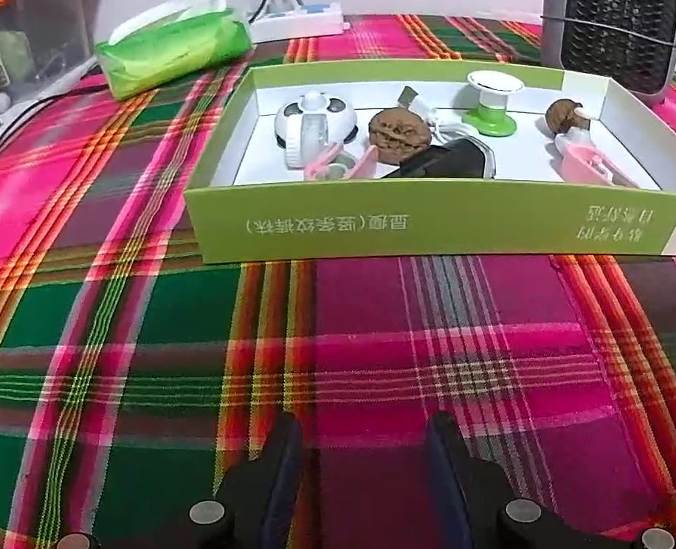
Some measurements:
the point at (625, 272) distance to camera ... 6.6in
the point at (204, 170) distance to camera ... 6.9in
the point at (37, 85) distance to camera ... 17.7in
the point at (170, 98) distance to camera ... 13.1in
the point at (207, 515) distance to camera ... 2.8in
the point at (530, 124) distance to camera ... 10.2in
